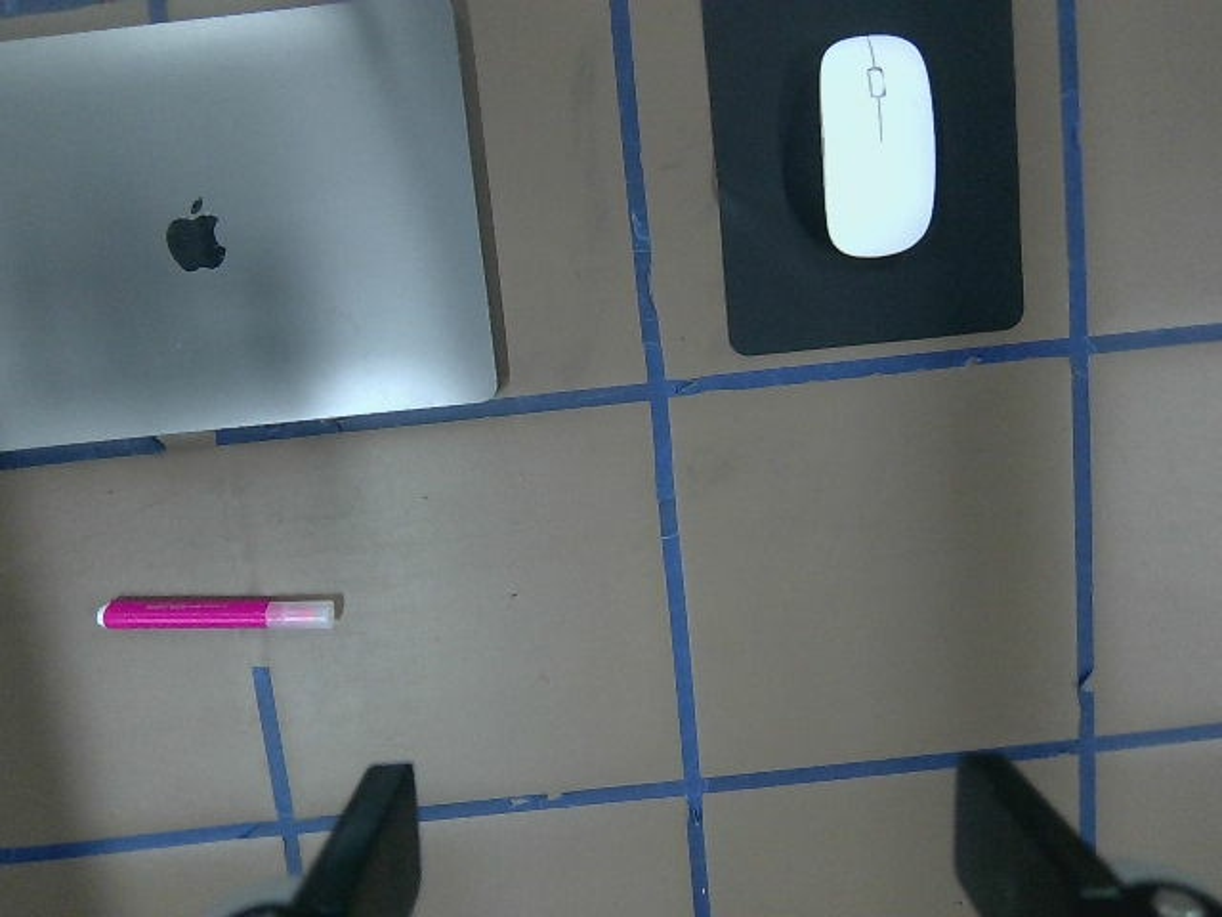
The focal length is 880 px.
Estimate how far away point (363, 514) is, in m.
0.505
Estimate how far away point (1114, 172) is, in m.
0.482
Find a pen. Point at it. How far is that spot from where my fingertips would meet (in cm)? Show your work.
Where the fingertips would meet: pixel (682, 784), depth ≈ 16.0 cm
Pen: pixel (220, 616), depth ≈ 50.5 cm
Forward = object depth − fingertip depth = 50.5 − 16.0 = 34.5 cm
Right of the fingertips ≈ -24.1 cm
Down from the fingertips ≈ 3.4 cm
Total distance = √(forward² + right² + down²) = √(34.5² + (-24.1)² + 3.4²) = 42.2 cm
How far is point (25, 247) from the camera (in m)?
0.473
